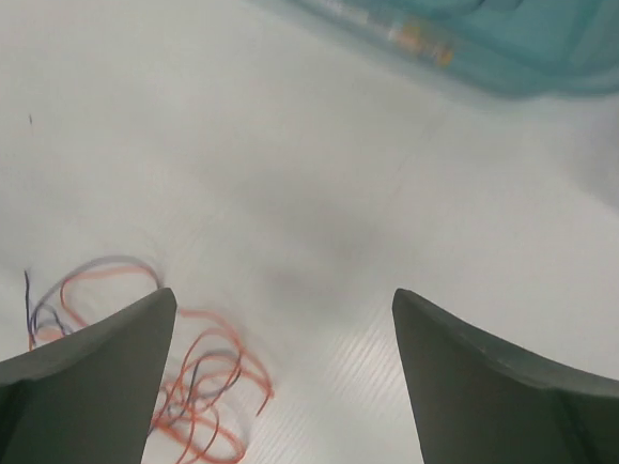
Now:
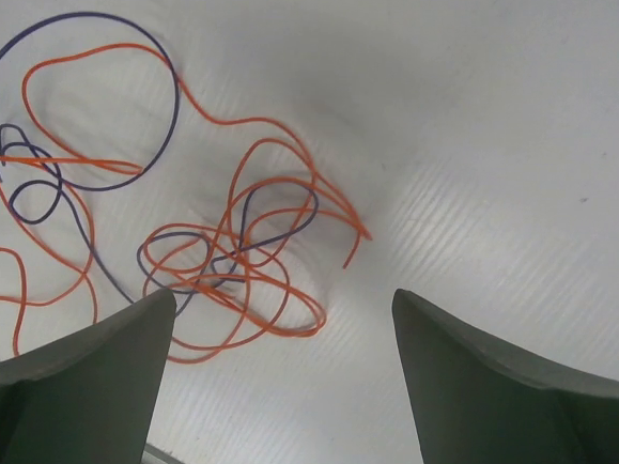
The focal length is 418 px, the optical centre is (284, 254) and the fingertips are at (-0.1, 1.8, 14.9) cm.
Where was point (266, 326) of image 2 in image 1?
[201, 454]
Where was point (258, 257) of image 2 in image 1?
[201, 405]
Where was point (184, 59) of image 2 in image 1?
[166, 272]
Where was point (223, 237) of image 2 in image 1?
[178, 390]
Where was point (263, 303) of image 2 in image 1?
[199, 436]
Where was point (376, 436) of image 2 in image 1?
out of view
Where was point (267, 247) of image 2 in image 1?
[207, 398]
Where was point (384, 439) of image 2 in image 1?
out of view
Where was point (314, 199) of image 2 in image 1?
[240, 366]
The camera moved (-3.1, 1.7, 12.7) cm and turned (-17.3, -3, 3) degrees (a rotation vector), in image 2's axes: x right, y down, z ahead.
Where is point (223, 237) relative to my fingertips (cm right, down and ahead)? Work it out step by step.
Same point in image 1: (178, 390)
Lens distortion: small
Without the rotation = (178, 390) rotated by (17.3, 3, -3) degrees = (209, 263)
Parallax in y = 263 − 237 = 26 px
Pixels from centre = 263 − 254 = 9 px
Depth = (focal length × move down − pixels from centre × move ahead) / parallax = (418 × 1.7 − 9 × 12.7) / 26 = (710.6 − 114.3) / 26 = 596.3 / 26 = 22.9 cm
Right of the camera = (x − centre x) × depth / focal length = (223 − 284) × 22.9 / 418 = -3.3 cm
Down from the camera = (y − centre y) × depth / focal length = (237 − 254) × 22.9 / 418 = -0.9 cm
From the fingertips = (right, down, depth) − fingertips = (-3.3, -0.9, 22.9) − (-0.1, 1.8, 14.9) = (-3.2, -2.7, 8.0) cm
Between the fingers? no
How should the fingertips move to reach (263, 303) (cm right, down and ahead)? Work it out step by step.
Same point in image 1: (199, 436)
Lens distortion: small, but the point shifts too little to triangulate reliably
Depth ≈ 23.7 cm
Right of the camera = (x − centre x) × depth / focal length = (263 − 284) × 23.7 / 418 = -1.2 cm
Down from the camera = (y − centre y) × depth / focal length = (303 − 254) × 23.7 / 418 = 2.8 cm
From the fingertips = (right, down, depth) − fingertips = (-1.2, 2.8, 23.7) − (-0.1, 1.8, 14.9) = (-1.1, 1.0, 8.8) cm
Between the fingers? no
